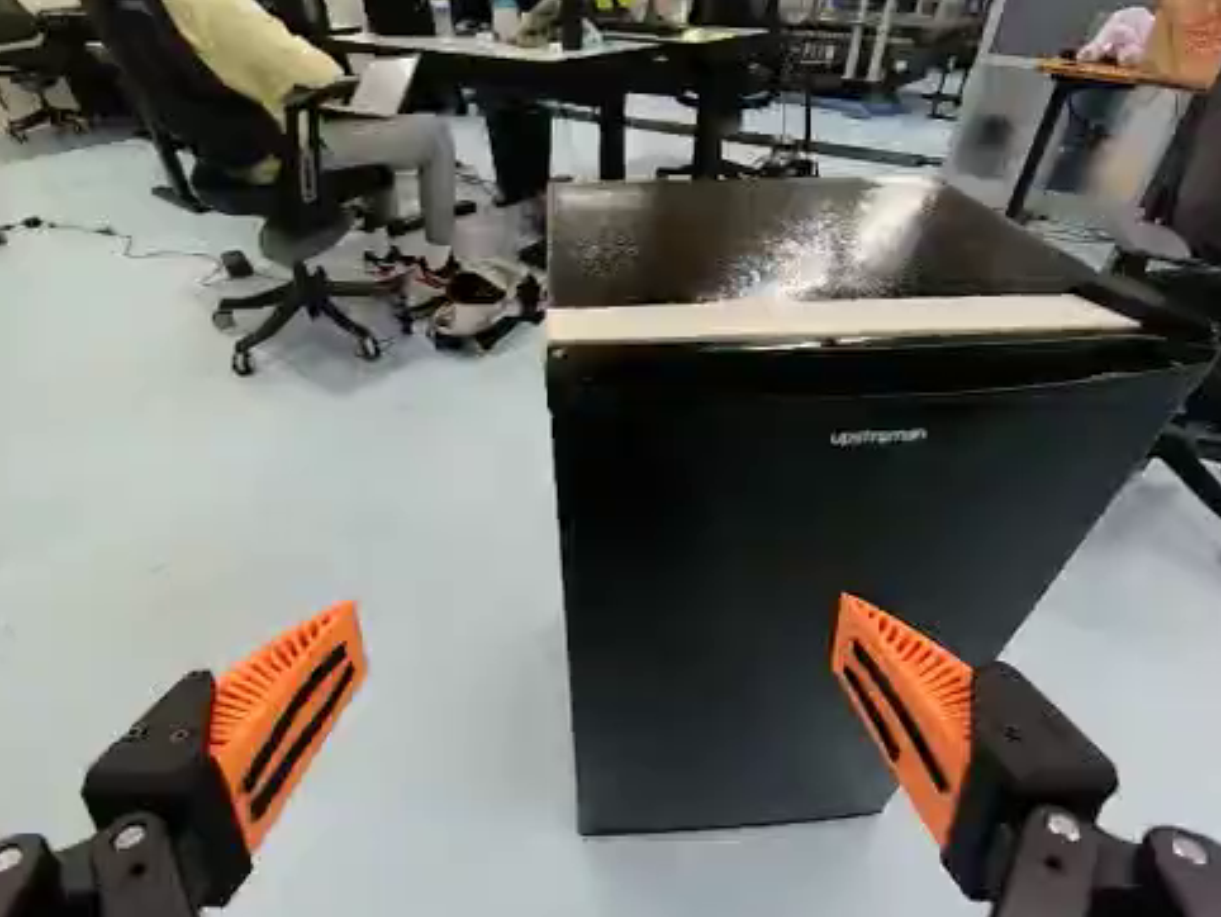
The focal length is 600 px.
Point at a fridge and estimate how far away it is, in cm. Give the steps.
Position in the image: (781, 558)
Edges: (559, 510), (1116, 496)
Apparent size = √((1116 − 559)² + (510 − 496)²) = 557 px
Real size ≈ 45.6 cm
Distance = focal length × real size / apparent size = 600 × 45.6 / 557 = 49.1 cm
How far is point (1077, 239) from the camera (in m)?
2.72
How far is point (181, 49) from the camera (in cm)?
142.6
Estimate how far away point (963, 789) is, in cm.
11.6
